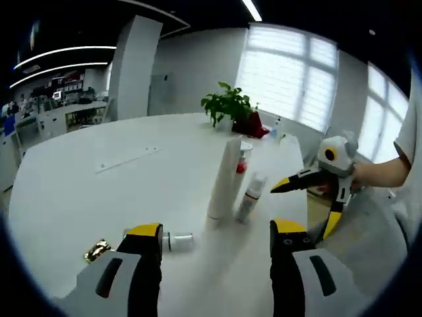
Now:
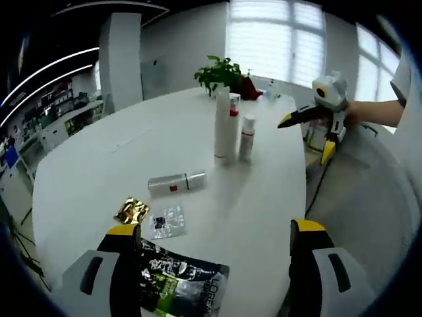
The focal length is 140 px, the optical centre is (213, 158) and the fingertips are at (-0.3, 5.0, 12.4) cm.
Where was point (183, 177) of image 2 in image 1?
[164, 237]
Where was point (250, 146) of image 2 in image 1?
[252, 210]
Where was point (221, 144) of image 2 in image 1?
[219, 204]
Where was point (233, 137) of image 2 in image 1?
[234, 195]
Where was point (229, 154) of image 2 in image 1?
[226, 214]
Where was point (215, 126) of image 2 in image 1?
[217, 181]
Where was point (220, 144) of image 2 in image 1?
[217, 205]
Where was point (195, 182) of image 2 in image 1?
[178, 245]
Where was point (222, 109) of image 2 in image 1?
[229, 162]
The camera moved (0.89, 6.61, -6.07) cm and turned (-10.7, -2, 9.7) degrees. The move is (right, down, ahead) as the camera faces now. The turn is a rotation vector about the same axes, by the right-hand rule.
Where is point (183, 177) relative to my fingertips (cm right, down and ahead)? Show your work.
In image 1: (164, 237)
Lens distortion: too large to triangulate
Depth by eye: about 27.6 cm
Right of the camera: about -6.2 cm
Down from the camera: about 3.8 cm
From the fingertips = (right, down, depth) - fingertips = (-6.2, 3.8, 27.6) - (-0.3, 5.0, 12.4) = (-5.9, -1.2, 15.2) cm
Would closing now pinch that exact spot? no
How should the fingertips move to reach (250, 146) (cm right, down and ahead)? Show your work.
In image 1: (252, 210)
Lens distortion: too large to triangulate
Depth by eye: about 33.6 cm
Right of the camera = (x - centre x) * depth / focal length = (250 - 213) * 33.6 / 140 = 8.9 cm
Down from the camera = (y - centre y) * depth / focal length = (146 - 158) * 33.6 / 140 = -2.9 cm
From the fingertips = (right, down, depth) - fingertips = (8.9, -2.9, 33.6) - (-0.3, 5.0, 12.4) = (9.2, -7.9, 21.2) cm
Would closing now pinch that exact spot? no
